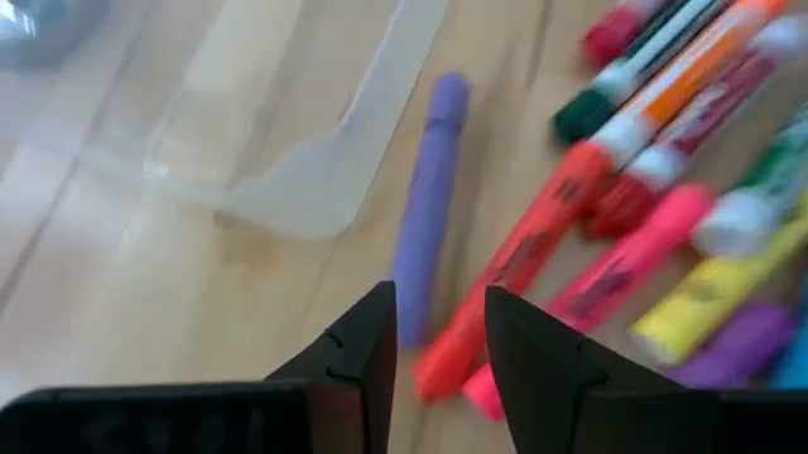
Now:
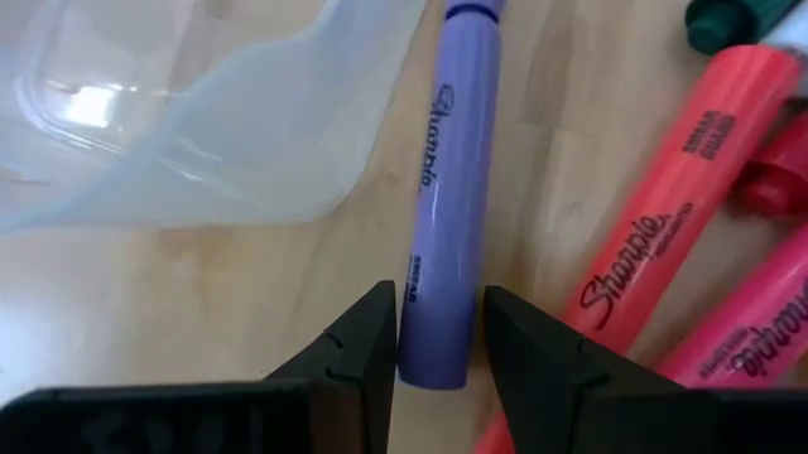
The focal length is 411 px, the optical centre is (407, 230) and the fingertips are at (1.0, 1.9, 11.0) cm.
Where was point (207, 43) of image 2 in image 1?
[265, 136]
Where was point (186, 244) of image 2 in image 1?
[238, 256]
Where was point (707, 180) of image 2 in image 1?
[563, 215]
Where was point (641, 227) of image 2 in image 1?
[526, 240]
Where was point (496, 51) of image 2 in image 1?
[454, 148]
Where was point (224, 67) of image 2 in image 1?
[282, 161]
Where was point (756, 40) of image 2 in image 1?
[588, 138]
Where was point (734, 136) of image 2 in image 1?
[578, 191]
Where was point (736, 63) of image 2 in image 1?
[579, 152]
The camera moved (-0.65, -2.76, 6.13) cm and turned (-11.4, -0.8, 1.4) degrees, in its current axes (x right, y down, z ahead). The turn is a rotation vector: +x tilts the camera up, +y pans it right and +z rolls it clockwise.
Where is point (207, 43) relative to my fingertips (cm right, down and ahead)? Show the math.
Match in image 1: (265, 136)
Lens distortion: small
With the camera's turn undone = (265, 136) rotated by (11.4, 0.8, -1.4) degrees = (259, 49)
Parallax in x = 259 - 207 = 52 px
Pixels from centre = 259 - 407 = -148 px
Depth = (focal length * move right - pixels from centre * move ahead) / parallax = (411 * (-0.65) - (-148) * 6.13) / 52 = (-267.15 - (-907.24)) / 52 = 640.09 / 52 = 12.3 cm
Right of the camera: about -6.1 cm
Down from the camera: about -5.7 cm
From the fingertips = (right, down, depth) - fingertips = (-6.1, -5.7, 12.3) - (1.0, 1.9, 11.0) = (-7.1, -7.6, 1.3) cm
Between the fingers? no
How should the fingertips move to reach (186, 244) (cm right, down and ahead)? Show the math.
Match in image 1: (238, 256)
Lens distortion: small
With the camera's turn undone = (238, 256) rotated by (11.4, 0.8, -1.4) degrees = (243, 178)
Parallax in y = 178 - 244 = -66 px
Pixels from centre = 178 - 230 = -52 px
Depth = (focal length * move down - pixels from centre * move ahead) / parallax = (411 * (-2.76) - (-52) * 6.13) / (-66) = (-1134.36 - (-318.76)) / (-66) = -815.6 / (-66) = 12.4 cm
Right of the camera = (x - centre x) * depth / focal length = (186 - 407) * 12.4 / 411 = -6.7 cm
Down from the camera = (y - centre y) * depth / focal length = (244 - 230) * 12.4 / 411 = 0.4 cm
From the fingertips = (right, down, depth) - fingertips = (-6.7, 0.4, 12.4) - (1.0, 1.9, 11.0) = (-7.7, -1.5, 1.4) cm
Between the fingers? no
